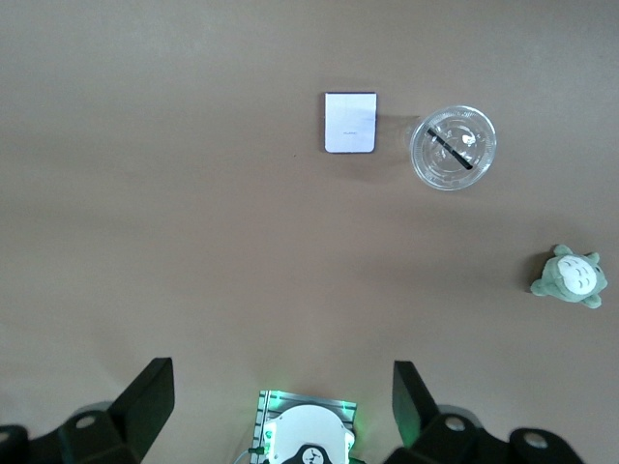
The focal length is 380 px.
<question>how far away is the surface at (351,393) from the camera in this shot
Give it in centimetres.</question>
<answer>Around 74 centimetres.</answer>
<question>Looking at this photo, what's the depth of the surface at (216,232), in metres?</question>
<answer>Maybe 0.63 metres.</answer>
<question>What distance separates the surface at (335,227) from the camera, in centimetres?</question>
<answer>62 centimetres.</answer>
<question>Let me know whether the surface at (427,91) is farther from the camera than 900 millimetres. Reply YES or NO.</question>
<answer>NO</answer>
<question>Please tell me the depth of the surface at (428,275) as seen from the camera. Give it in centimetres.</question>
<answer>65 centimetres from the camera.</answer>
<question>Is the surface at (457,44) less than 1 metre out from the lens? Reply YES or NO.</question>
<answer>YES</answer>
